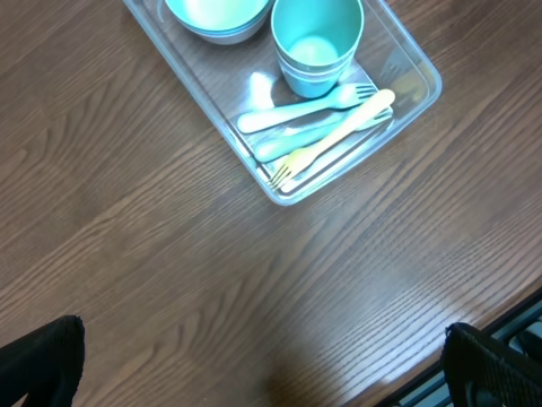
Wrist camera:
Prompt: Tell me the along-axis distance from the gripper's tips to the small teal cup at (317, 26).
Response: Approximately 0.327 m.

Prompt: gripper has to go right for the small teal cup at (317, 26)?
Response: Yes

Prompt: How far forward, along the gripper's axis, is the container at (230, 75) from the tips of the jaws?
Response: Approximately 0.380 m.

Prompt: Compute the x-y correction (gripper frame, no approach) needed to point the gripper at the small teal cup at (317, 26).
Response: Shift 0.051 m right and 0.071 m up.

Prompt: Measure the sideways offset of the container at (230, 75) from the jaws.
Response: That's 0.041 m left.

